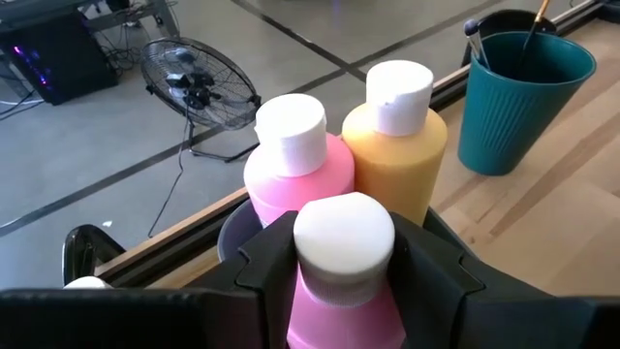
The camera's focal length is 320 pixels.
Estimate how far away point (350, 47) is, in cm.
231.7
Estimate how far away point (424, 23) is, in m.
2.48
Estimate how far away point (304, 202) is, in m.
0.12
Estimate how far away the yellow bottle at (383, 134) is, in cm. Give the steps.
Physical span ≈ 4.8 cm
Opposite edges: (344, 123), (443, 151)
Apparent span = √((443 − 344)² + (151 − 123)²) = 103 px
Distance = focal length × physical span ÷ apparent span = 320 × 4.8 ÷ 103 = 14.9 cm
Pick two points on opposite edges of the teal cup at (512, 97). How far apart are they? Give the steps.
Physical span ≈ 7.6 cm
Opposite edges: (472, 63), (546, 125)
Apparent span = √((546 − 472)² + (125 − 63)²) = 97 px
